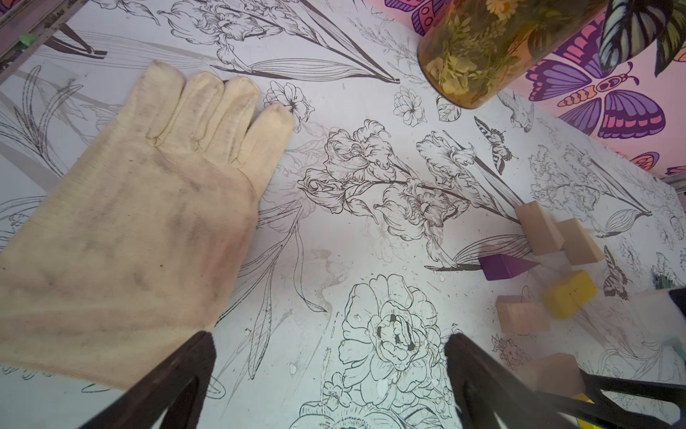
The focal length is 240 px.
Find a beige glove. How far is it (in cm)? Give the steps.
Pixel: (120, 264)
Edges: (66, 175), (227, 302)
Size in the image = sqrt((227 - 66)^2 + (302 - 175)^2) = 205 px
Actual size ≈ 14.5 cm
Depth = focal length * actual size / size in the image = 240 * 14.5 / 205 = 17.0 cm
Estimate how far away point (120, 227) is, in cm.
17.4
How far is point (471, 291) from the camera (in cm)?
26.9
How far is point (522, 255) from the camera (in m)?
0.32
